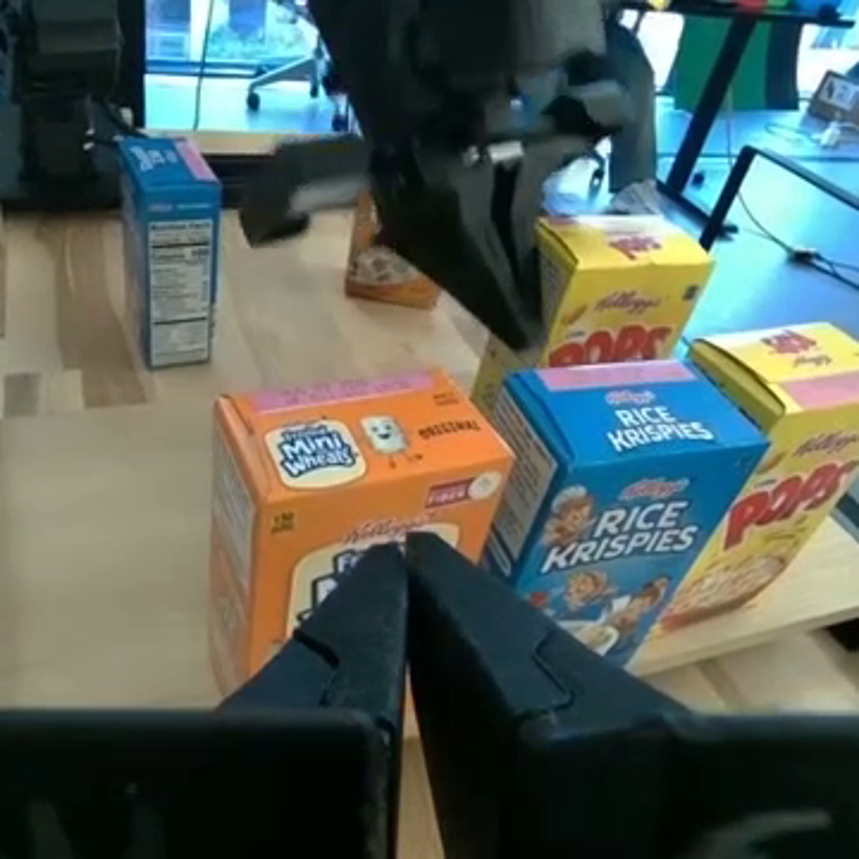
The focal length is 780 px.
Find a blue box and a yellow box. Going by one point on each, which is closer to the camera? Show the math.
Blue box: pixel (168, 177), depth ≈ 42.8 cm
Yellow box: pixel (623, 266), depth ≈ 29.9 cm
Comparison: 29.9 < 42.8
Answer: yellow box
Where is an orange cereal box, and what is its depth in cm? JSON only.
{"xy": [363, 461], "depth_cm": 19.9}
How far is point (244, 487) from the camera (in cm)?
20.0
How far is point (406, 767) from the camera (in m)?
0.312
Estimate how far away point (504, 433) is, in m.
0.241
